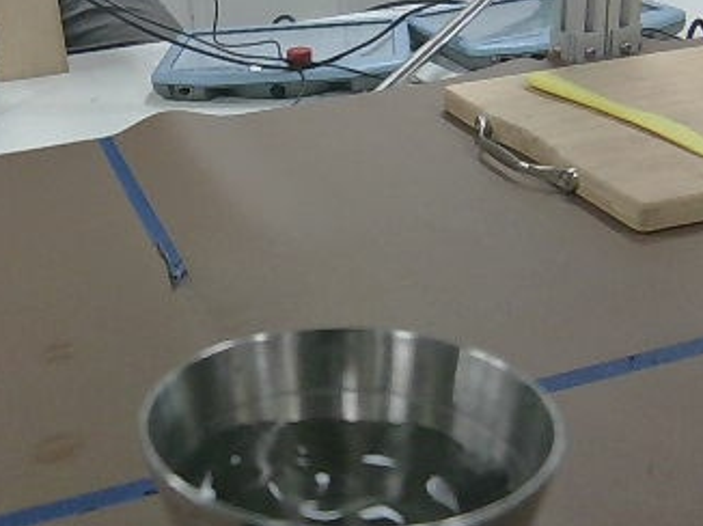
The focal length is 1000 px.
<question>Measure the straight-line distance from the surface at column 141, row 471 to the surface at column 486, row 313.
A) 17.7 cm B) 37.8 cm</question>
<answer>A</answer>
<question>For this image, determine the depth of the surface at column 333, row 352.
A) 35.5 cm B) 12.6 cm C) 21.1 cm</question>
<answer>B</answer>
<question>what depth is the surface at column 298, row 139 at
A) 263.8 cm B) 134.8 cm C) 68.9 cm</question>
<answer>C</answer>
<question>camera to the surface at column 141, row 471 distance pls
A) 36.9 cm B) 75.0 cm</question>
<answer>A</answer>
